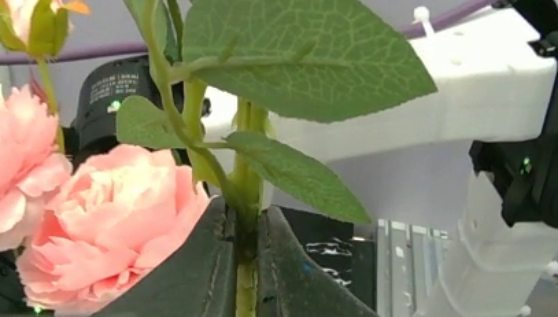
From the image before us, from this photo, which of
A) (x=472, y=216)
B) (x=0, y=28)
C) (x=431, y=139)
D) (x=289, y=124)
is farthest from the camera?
(x=472, y=216)

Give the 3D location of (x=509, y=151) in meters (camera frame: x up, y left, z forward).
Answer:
(0.004, -0.133, 0.346)

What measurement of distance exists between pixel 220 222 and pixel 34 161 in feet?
0.346

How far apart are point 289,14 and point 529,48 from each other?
231 millimetres

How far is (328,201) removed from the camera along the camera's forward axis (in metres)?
0.124

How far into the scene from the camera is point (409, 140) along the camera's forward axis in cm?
31.0

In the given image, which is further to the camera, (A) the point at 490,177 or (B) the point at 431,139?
(A) the point at 490,177

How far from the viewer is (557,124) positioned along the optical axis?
0.299 metres

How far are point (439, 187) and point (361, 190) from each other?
0.334 feet

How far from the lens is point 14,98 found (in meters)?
0.207

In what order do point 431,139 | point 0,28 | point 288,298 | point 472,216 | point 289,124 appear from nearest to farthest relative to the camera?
1. point 288,298
2. point 0,28
3. point 289,124
4. point 431,139
5. point 472,216

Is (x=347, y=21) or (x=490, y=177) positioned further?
(x=490, y=177)

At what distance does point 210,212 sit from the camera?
0.136 metres

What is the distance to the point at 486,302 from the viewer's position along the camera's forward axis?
0.423m

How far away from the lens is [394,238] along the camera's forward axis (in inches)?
32.16

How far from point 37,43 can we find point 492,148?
10.79 inches

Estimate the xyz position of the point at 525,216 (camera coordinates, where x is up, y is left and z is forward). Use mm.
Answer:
(-33, -144, 351)

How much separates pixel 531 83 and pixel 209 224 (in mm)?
222

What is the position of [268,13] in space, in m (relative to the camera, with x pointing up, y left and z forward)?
(0.024, 0.002, 0.099)

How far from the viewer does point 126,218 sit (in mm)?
201

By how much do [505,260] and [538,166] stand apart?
0.300ft

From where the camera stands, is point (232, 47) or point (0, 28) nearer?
point (232, 47)

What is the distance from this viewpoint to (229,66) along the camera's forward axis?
105 millimetres
